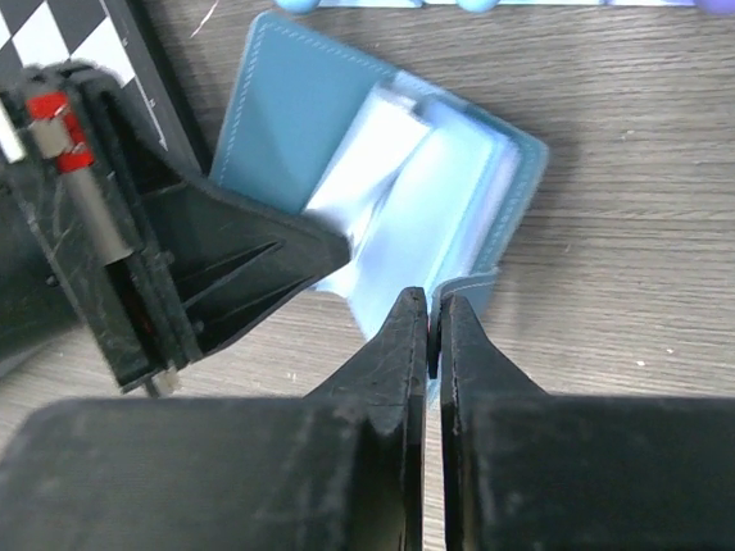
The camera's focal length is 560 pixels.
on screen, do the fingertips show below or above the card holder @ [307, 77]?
Below
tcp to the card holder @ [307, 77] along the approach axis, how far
0.098 meters
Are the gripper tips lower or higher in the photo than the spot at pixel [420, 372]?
Higher
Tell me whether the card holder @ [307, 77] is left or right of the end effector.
Left
